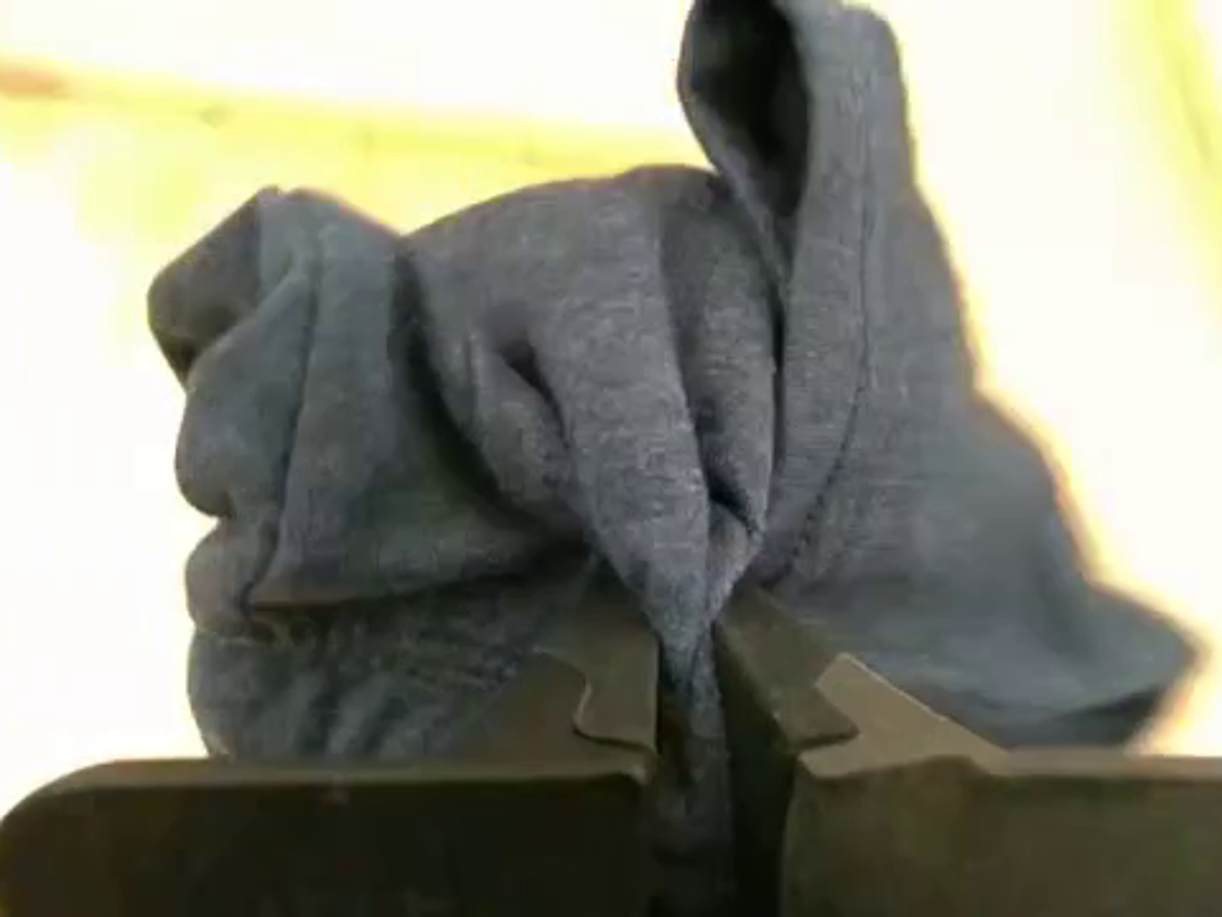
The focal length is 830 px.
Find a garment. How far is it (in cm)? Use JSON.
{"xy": [619, 380], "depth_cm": 9.8}
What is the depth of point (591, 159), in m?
0.278
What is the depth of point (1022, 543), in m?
0.126
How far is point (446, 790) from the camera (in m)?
0.034
